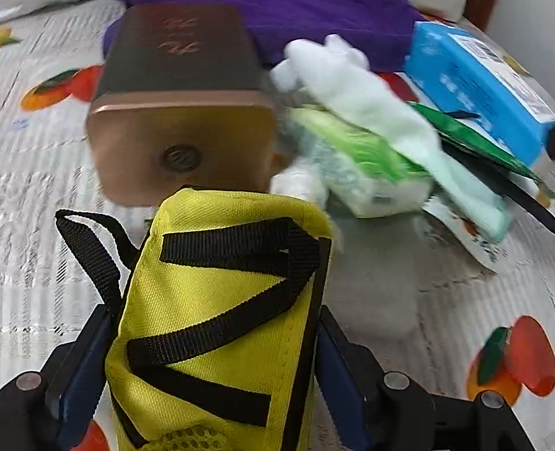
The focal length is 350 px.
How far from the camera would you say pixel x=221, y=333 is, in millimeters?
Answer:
96 millimeters
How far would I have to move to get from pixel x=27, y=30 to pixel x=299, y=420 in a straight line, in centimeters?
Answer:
41.7 centimeters
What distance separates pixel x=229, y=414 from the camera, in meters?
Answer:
0.088 meters
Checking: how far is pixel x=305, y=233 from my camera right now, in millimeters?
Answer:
112 millimeters
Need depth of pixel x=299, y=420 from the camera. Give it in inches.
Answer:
3.5 inches
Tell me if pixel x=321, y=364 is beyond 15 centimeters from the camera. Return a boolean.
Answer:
false
